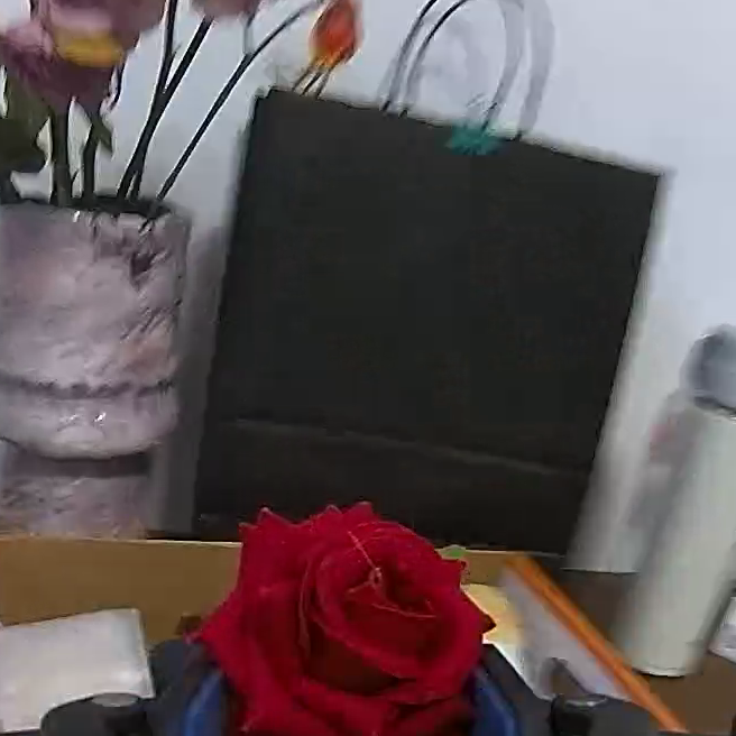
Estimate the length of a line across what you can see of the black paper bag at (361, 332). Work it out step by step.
Physical size: about 24.6 cm
Opposite edges: (218, 308), (618, 375)
Size in pixels = sqrt((618 - 218)^2 + (375 - 308)^2) = 406 px
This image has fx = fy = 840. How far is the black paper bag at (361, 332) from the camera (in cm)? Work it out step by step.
Depth = focal length * physical size / size in pixels = 840 * 24.6 / 406 = 50.9 cm
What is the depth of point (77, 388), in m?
0.458
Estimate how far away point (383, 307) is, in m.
0.486
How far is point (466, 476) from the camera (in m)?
0.523
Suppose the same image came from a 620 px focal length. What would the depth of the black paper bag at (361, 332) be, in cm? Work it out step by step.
Depth = focal length * physical size / size in pixels = 620 * 24.6 / 406 = 37.6 cm
